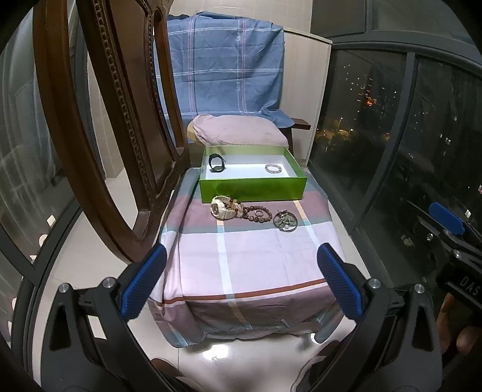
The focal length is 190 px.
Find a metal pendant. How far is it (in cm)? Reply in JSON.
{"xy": [285, 220], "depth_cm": 43.1}
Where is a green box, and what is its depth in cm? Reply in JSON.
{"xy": [253, 188], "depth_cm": 45.7}
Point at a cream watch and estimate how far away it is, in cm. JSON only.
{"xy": [223, 208], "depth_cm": 41.1}
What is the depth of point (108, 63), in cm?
15.9
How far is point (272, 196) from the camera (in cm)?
47.9
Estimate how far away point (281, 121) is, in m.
1.071
